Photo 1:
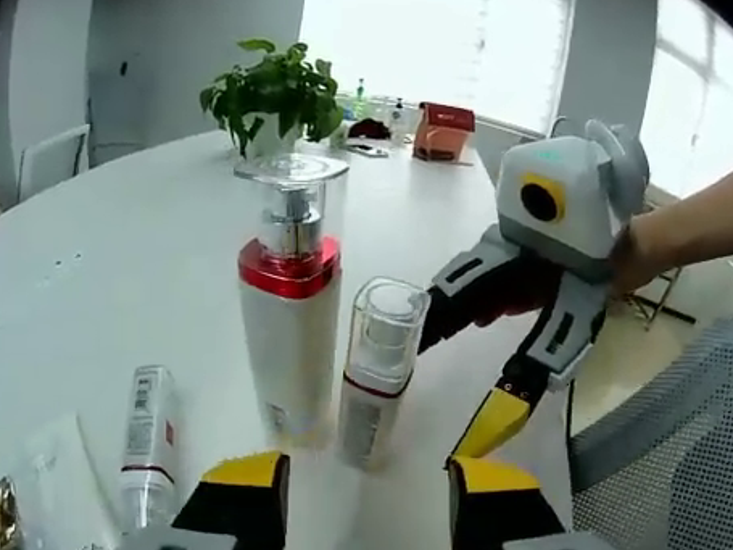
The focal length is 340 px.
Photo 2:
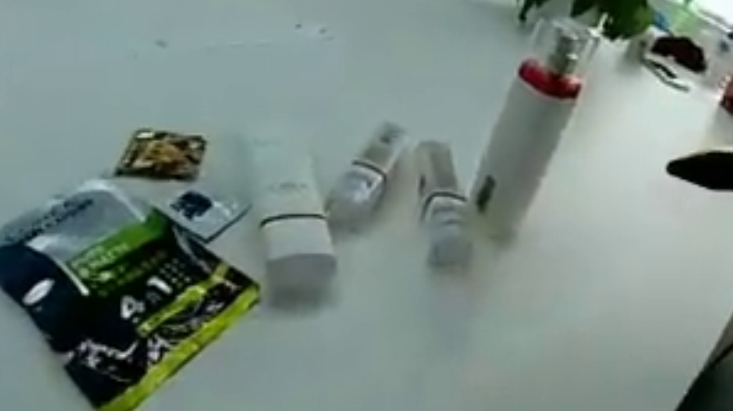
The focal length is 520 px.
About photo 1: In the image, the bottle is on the left.
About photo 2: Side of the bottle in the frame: right.
